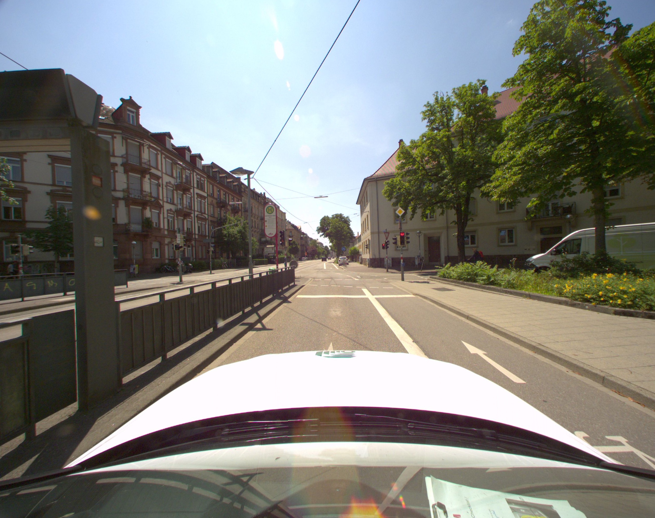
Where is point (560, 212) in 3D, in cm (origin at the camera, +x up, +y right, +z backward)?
(359, 1863, -1996)

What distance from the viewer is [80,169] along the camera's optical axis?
239cm

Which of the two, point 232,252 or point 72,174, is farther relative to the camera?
point 232,252

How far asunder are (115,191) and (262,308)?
4784 mm

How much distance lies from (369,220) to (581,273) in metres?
22.3

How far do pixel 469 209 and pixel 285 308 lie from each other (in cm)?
2352

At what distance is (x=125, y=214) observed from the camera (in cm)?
2656

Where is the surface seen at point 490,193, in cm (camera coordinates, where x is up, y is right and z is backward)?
(248, 617, -955)

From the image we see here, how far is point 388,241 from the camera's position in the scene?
23663 millimetres

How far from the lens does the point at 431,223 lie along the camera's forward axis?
26.1 m

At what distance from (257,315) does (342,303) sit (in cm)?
309

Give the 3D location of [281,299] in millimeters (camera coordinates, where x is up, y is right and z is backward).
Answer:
(-1435, -1758, -8450)

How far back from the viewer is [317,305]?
779 centimetres

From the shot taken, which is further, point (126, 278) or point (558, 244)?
point (126, 278)

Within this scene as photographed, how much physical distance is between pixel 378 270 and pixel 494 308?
19802 millimetres

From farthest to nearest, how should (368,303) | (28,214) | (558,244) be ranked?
(28,214) → (558,244) → (368,303)

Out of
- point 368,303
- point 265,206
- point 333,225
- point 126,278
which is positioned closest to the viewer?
point 368,303

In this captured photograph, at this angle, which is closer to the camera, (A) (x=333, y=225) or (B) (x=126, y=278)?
(B) (x=126, y=278)

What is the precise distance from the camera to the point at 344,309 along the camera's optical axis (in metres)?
7.10

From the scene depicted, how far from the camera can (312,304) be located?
8.01 m

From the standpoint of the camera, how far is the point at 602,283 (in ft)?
18.3

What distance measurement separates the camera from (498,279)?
8.91 m

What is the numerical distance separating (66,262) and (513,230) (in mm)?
43143
